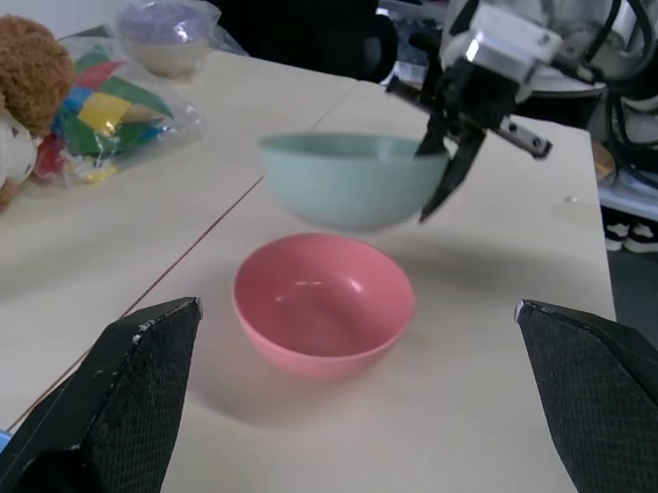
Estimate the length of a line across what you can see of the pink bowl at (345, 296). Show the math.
Physical size ≈ 12.1 cm
Edge pixels: (233, 296), (413, 296)
Apparent size = 413 - 233 = 180 px
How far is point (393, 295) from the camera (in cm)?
32.9
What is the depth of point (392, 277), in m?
0.331
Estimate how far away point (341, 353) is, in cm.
32.7
